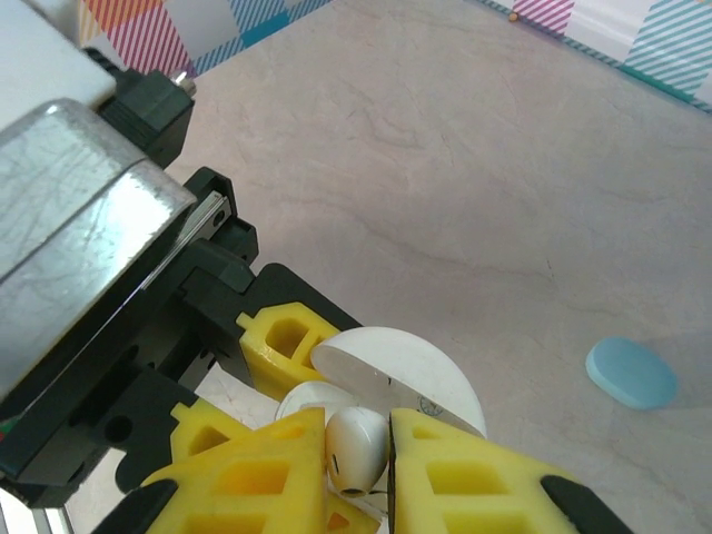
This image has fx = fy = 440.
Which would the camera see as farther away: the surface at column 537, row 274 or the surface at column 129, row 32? surface at column 129, row 32
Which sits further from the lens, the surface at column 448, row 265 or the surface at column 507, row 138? surface at column 507, row 138
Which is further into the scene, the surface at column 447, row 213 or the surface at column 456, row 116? surface at column 456, row 116
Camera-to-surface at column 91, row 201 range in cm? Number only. 6.0
